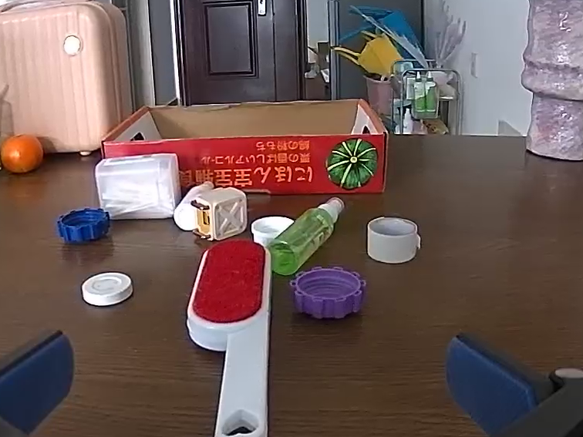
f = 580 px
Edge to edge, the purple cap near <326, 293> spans 0.05 m.
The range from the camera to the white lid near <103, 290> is 0.44 m.
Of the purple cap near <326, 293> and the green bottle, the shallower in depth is the purple cap.
